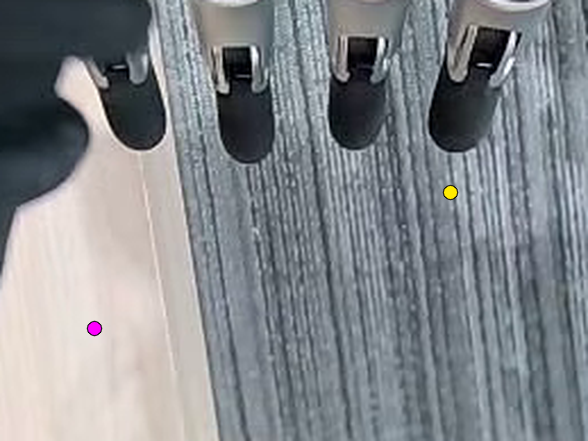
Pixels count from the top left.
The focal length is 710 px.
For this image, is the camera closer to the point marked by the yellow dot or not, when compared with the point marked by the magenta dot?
Nope

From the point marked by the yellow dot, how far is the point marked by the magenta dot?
Roughly 217 mm

